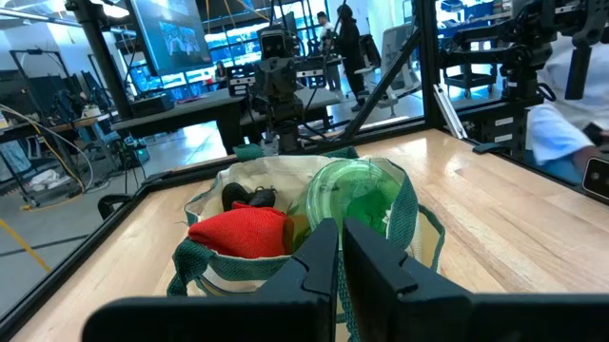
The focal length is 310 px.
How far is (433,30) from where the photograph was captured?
2.272 feet

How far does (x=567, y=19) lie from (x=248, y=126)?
90.2 cm

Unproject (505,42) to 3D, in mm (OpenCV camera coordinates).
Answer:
(520, -344, 797)

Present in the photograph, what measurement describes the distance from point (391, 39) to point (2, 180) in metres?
5.473

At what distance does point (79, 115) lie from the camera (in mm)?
4358

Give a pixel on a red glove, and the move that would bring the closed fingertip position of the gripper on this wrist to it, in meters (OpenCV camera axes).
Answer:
(241, 233), offset (-0.051, 0.018, 0.083)

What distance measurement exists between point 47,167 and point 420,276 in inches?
219.40

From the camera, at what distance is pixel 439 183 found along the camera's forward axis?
48.5 centimetres

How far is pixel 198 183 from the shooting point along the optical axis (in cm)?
73.0

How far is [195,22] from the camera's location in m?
1.406

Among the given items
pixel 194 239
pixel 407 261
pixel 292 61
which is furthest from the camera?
pixel 292 61

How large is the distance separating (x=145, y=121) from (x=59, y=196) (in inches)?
153.62

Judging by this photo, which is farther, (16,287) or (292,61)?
(16,287)

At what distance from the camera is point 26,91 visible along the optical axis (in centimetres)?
358.5

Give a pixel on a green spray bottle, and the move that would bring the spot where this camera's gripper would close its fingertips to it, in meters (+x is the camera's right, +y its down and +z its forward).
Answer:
[354, 194], offset (0.018, -0.007, 0.072)

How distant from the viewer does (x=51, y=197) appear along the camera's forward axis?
3928 mm

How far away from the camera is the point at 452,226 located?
1.237 feet

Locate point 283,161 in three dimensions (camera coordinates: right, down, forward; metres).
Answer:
(-0.022, -0.012, 0.288)

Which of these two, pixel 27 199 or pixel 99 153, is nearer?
pixel 27 199
